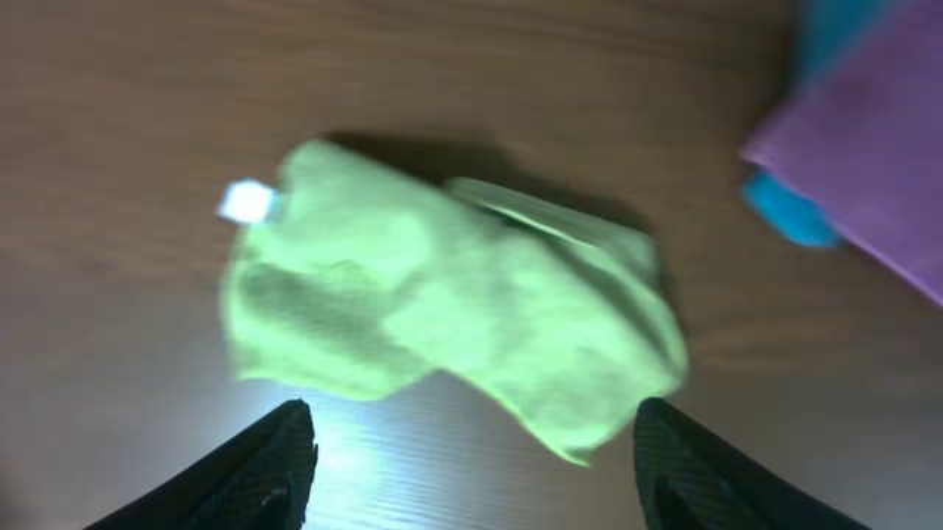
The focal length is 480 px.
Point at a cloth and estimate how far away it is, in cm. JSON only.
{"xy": [444, 311], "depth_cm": 29.5}
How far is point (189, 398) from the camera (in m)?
0.343
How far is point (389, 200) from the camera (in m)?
0.288
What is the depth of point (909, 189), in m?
0.261
